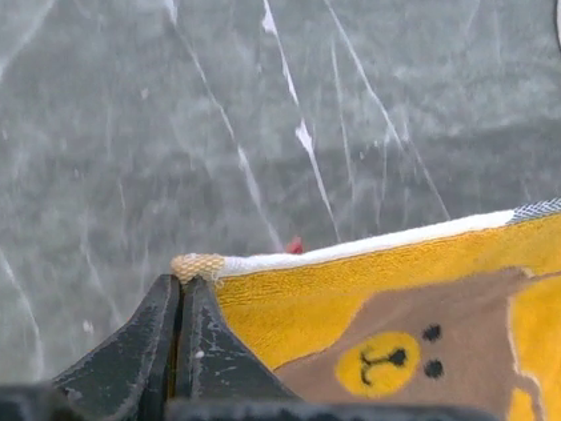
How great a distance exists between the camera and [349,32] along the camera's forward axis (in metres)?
0.361

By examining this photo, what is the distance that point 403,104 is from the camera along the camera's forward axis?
0.357 m

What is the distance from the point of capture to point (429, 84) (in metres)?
0.371

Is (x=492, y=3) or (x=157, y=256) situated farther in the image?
(x=492, y=3)

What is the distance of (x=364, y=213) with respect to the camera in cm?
32.0

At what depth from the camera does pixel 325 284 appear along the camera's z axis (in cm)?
17.0

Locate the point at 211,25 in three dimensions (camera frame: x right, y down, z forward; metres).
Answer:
(-0.040, -0.103, 0.323)

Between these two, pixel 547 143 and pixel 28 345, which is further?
pixel 547 143

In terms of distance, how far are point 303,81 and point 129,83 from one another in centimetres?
10.0

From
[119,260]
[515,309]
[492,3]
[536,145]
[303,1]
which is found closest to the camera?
[119,260]

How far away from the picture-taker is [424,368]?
0.291 metres

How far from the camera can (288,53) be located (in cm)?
33.7

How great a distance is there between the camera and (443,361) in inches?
11.58

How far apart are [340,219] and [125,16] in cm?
15.8

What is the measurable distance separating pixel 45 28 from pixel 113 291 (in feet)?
0.460

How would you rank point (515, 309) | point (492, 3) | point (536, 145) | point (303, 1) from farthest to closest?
point (492, 3)
point (536, 145)
point (303, 1)
point (515, 309)

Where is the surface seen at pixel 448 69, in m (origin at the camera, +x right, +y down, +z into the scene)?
(0.105, -0.089, 0.383)

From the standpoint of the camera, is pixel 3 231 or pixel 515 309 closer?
pixel 3 231

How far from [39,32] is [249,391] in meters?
0.261

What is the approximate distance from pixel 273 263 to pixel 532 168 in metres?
0.278

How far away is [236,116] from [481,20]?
0.670 feet

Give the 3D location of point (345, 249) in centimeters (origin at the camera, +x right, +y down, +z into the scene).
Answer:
(1.8, 1.1, 16.3)

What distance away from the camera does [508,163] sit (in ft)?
1.227
